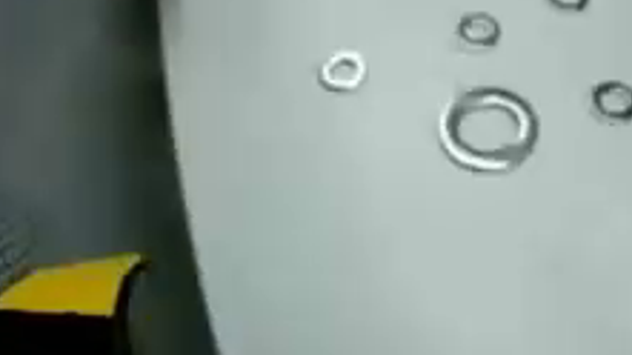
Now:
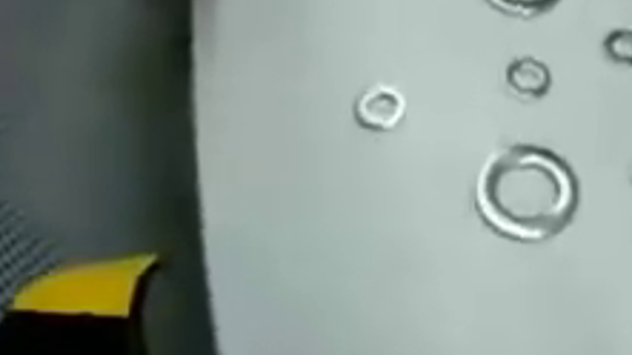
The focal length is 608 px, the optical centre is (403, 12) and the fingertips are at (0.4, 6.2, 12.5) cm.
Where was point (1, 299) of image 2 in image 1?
out of view
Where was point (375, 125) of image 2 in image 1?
[338, 87]
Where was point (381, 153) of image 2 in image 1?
[347, 110]
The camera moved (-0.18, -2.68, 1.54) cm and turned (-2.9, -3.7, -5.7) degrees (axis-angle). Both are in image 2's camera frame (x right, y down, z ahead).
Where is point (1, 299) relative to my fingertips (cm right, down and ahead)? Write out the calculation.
Match in image 1: out of view, so can't triangulate
Depth ≈ 13.4 cm
Right of the camera ≈ -11.7 cm
Down from the camera ≈ 8.3 cm
From the fingertips = (right, down, depth) - fingertips = (-11.7, 8.3, 13.4) - (0.4, 6.2, 12.5) = (-12.1, 2.1, 0.9) cm
Is that point where the fingertips would close? no
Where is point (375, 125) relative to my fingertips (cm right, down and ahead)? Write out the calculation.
Match in image 1: (338, 87)
Lens distortion: small
Corrected for the turn = (338, 87) rotated by (2.9, 3.7, 5.7) degrees = (372, 51)
Disparity in y = 51 - 125 = -74 px
Pixels from centre = 51 - 12 = 39 px
Depth = (focal length * move down - pixels from centre * move ahead) / disparity = (608 * (-2.68) - 39 * 1.54) / (-74) = (-1629.44 - 60.06) / (-74) = -1689.5 / (-74) = 22.8 cm
Right of the camera = (x - centre x) * depth / focal length = (375 - 403) * 22.8 / 608 = -1.1 cm
Down from the camera = (y - centre y) * depth / focal length = (125 - 12) * 22.8 / 608 = 4.2 cm
From the fingertips = (right, down, depth) - fingertips = (-1.1, 4.2, 22.8) - (0.4, 6.2, 12.5) = (-1.5, -2.0, 10.3) cm
Is that point where the fingertips would close? no
